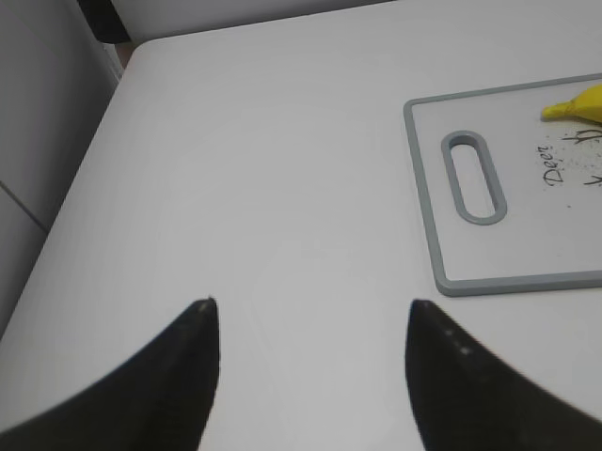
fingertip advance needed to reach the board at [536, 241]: 24 centimetres.
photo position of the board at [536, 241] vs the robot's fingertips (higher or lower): Higher.
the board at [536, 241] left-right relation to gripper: Right.
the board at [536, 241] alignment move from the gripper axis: Right 18 centimetres / down 8 centimetres.
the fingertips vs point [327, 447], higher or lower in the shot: Higher.
